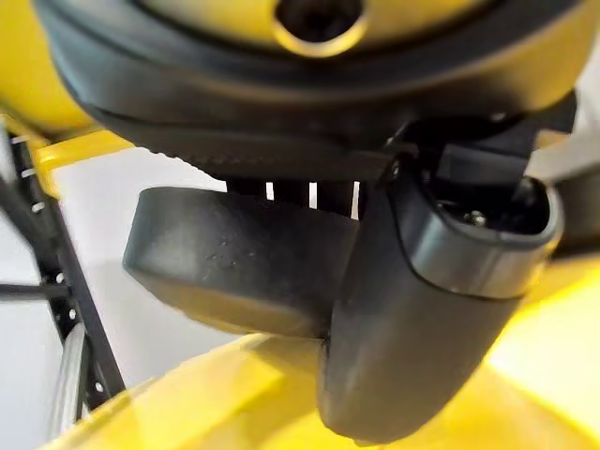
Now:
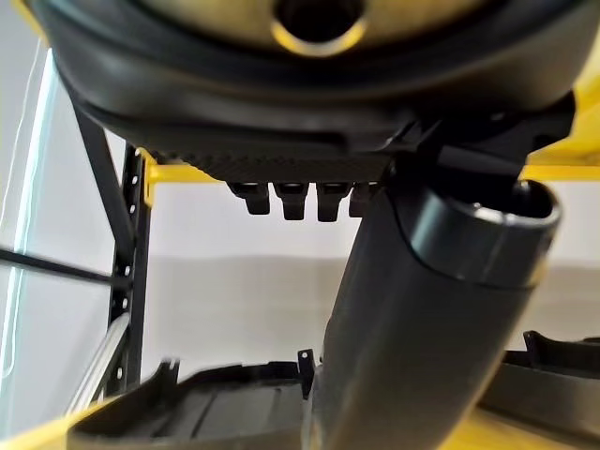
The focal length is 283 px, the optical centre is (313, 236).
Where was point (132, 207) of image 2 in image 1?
[37, 205]
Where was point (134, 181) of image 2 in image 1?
[26, 173]
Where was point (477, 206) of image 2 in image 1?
on the gripper
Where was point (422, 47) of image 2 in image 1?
on the gripper
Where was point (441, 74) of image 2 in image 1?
on the gripper
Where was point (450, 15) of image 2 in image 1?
on the gripper
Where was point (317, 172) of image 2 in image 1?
on the gripper
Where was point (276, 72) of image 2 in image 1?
on the gripper
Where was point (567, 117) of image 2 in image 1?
on the gripper
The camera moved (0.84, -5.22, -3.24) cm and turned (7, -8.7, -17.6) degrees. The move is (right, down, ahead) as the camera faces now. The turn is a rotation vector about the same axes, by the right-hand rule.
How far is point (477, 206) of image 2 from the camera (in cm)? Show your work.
Same point in image 1: it moves with the camera, so can't triangulate
Depth by eye ≈ 5.4 cm
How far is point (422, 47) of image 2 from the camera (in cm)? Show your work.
Same point in image 1: it moves with the camera, so can't triangulate
Depth by eye ≈ 4.8 cm
